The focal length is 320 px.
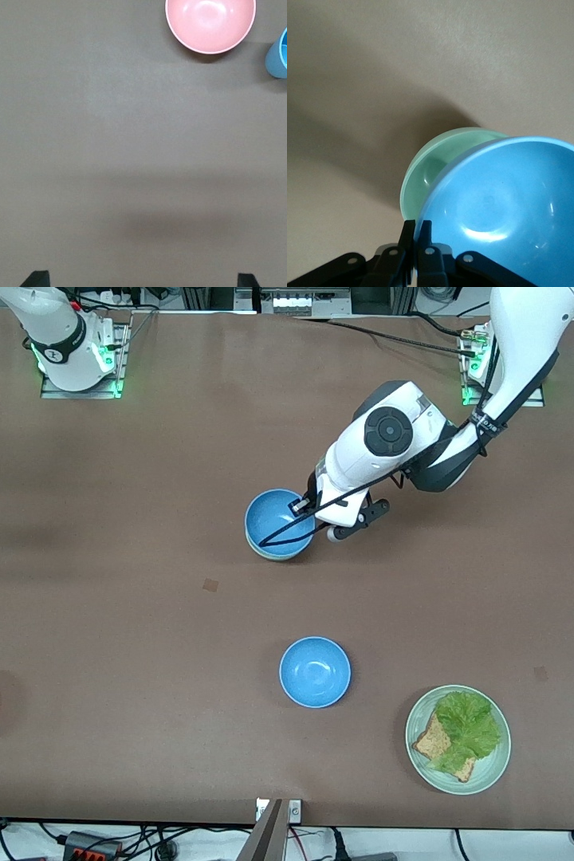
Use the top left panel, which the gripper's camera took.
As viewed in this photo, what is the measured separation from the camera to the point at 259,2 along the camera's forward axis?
52.3 centimetres

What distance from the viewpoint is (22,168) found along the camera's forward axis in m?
0.57

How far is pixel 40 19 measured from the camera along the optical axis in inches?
21.58

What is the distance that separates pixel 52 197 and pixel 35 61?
23.4 cm

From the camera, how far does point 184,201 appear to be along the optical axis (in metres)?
0.55

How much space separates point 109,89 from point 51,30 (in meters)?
0.14

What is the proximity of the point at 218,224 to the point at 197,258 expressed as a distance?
0.07 metres

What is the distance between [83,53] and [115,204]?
10.29 inches

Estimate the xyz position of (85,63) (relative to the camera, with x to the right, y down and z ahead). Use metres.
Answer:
(-0.095, -0.132, 0.548)

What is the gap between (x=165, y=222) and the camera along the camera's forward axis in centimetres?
55.9

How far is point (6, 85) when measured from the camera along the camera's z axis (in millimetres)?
560

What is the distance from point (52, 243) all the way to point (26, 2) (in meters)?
0.41

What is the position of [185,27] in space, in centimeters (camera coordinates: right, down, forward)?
(6.8, -18.4, 51.6)

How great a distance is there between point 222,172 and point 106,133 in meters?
0.21

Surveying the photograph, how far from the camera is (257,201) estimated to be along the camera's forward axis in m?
0.55

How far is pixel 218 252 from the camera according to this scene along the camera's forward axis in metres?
0.56

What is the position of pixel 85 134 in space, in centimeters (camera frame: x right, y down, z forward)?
(-9.8, -1.5, 55.7)

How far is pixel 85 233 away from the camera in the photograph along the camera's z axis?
0.57 m
